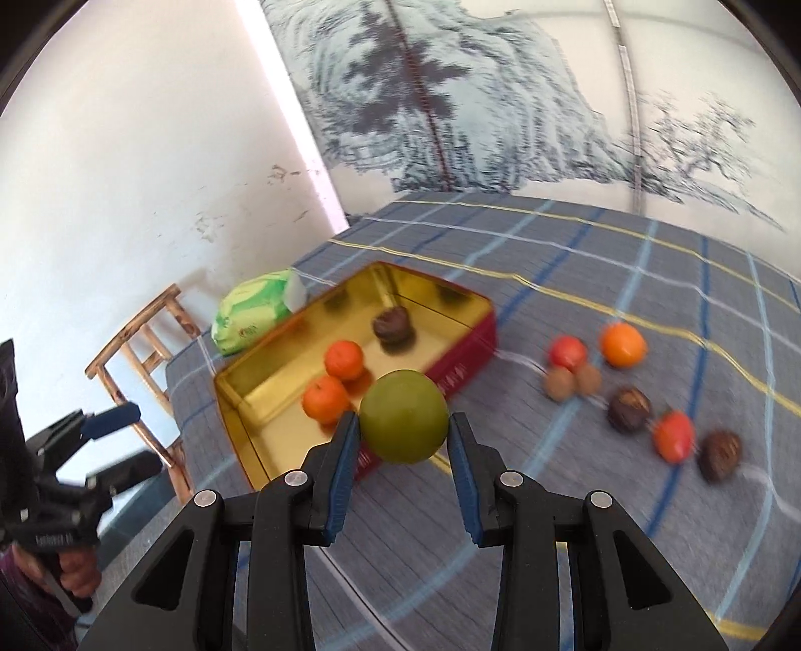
1. 0.062 m: is the green fruit seen at 404,410 wider than that?
a) No b) Yes
a
2. Please compare the green fruit seen at 404,410 and the orange fruit seen at 621,344 and say which is nearer to the camera.
a) the orange fruit b) the green fruit
b
